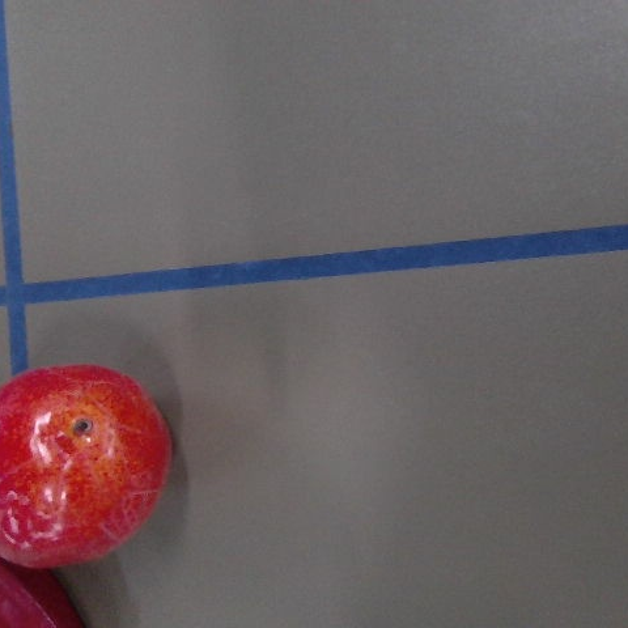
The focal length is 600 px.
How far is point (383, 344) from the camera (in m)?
0.26
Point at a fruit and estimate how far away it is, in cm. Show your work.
Pixel: (69, 463)
Opposite edges: (72, 365), (72, 563)
Size in pixels = 563 − 365 = 198 px
Physical size ≈ 7.4 cm
Distance = focal length × physical size / size in pixels = 600 × 7.4 / 198 = 22.4 cm
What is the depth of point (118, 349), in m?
0.28
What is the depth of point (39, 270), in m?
0.29
